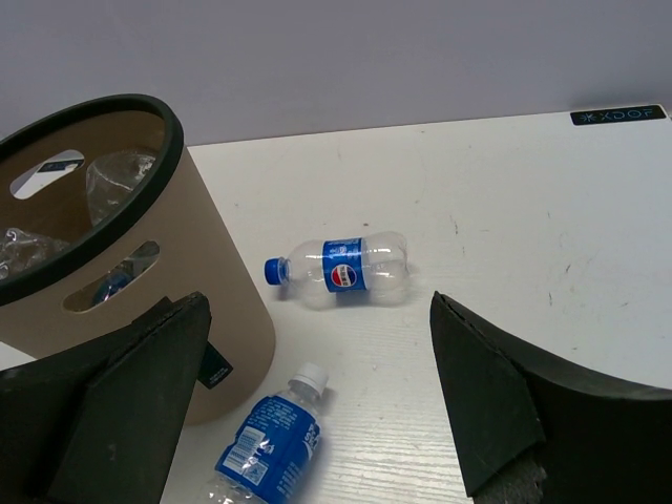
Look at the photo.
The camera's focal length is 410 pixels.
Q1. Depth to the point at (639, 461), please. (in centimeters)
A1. Its depth is about 5.3 cm.

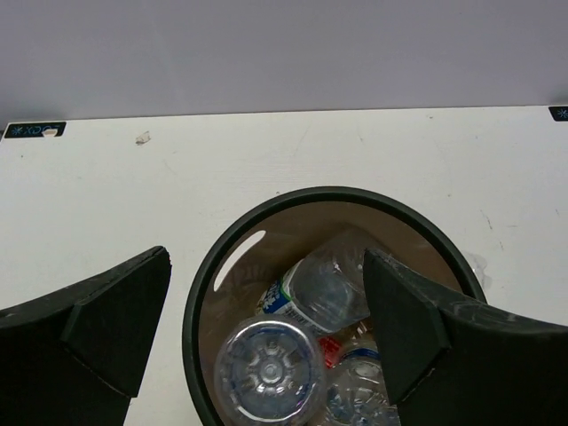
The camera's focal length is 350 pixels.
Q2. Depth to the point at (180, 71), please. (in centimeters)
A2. Its depth is about 55.2 cm.

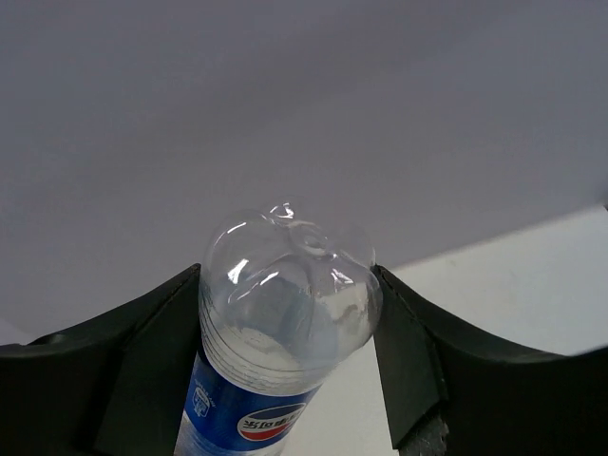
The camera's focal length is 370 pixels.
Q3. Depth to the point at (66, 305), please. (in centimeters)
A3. Its depth is about 71.2 cm.

